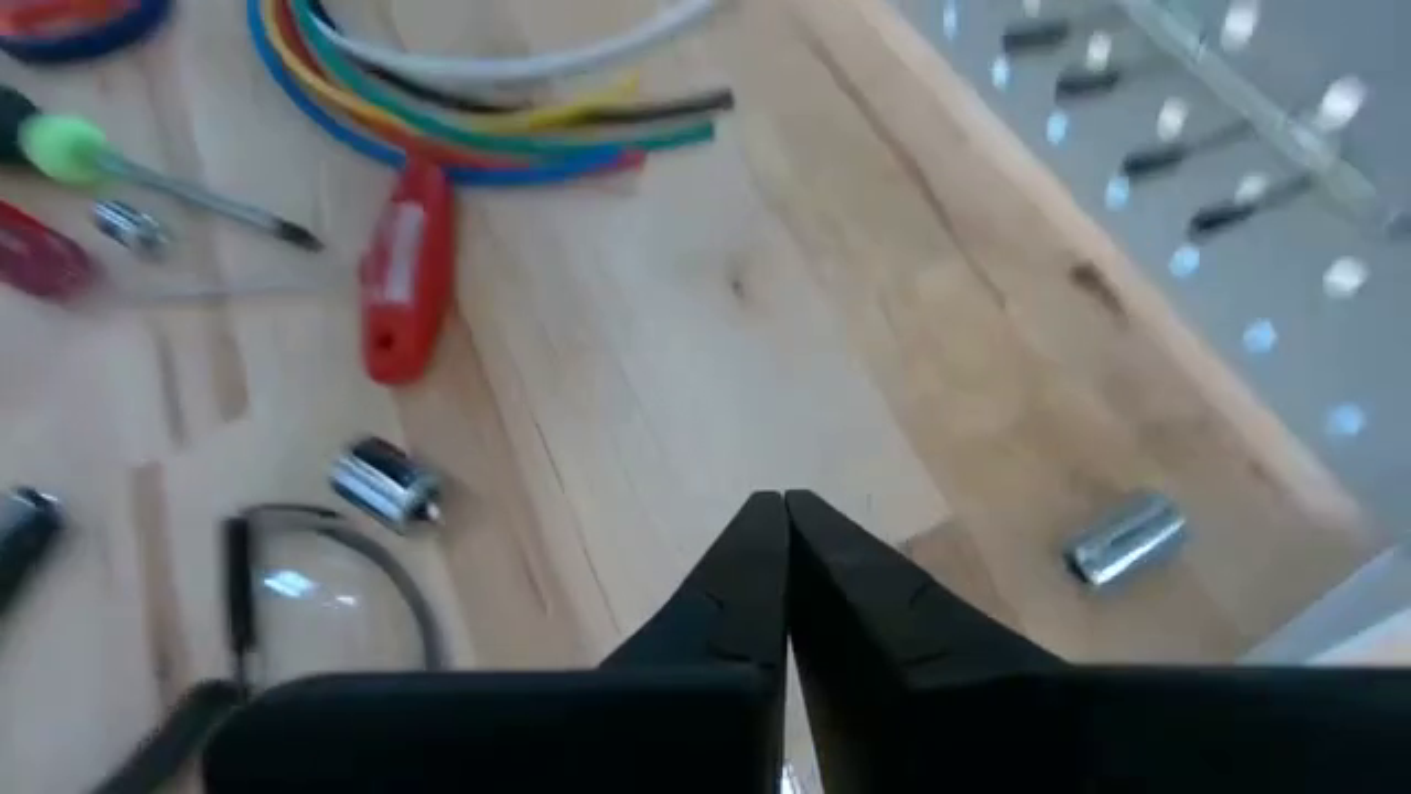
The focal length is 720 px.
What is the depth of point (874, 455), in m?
0.196
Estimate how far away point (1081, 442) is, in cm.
19.0
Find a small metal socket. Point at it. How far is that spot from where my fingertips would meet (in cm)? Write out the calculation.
Where the fingertips would meet: at (786, 521), depth ≈ 10.9 cm
Small metal socket: at (1134, 539), depth ≈ 16.7 cm
Forward = object depth - fingertip depth = 16.7 - 10.9 = 5.8 cm
Right of the fingertips ≈ 8.8 cm
Down from the fingertips ≈ 1.4 cm
Total distance = √(forward² + right² + down²) = √(5.8² + 8.8² + 1.4²) = 10.6 cm
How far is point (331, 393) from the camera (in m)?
0.225
